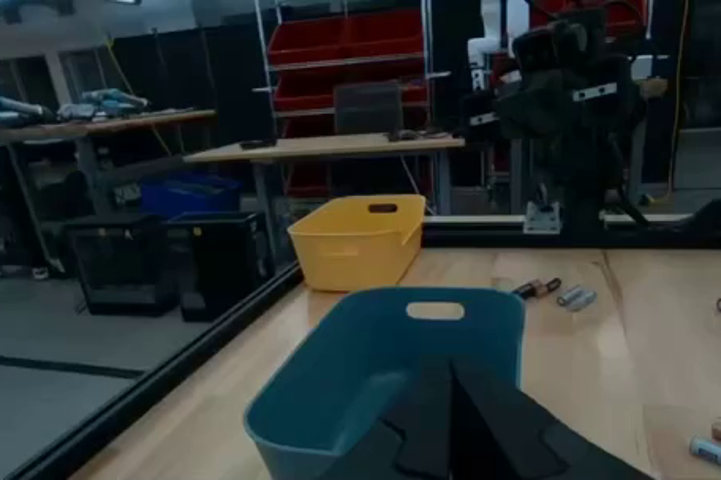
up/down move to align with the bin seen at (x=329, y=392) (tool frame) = Down: 141 mm.
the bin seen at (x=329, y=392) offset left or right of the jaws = Left: 61 mm.
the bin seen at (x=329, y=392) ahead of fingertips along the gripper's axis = 225 mm.
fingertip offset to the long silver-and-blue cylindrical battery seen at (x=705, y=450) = Right: 185 mm, down: 152 mm, forward: 173 mm.
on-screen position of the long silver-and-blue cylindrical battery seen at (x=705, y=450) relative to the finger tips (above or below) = Below.
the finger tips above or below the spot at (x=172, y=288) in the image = Below.
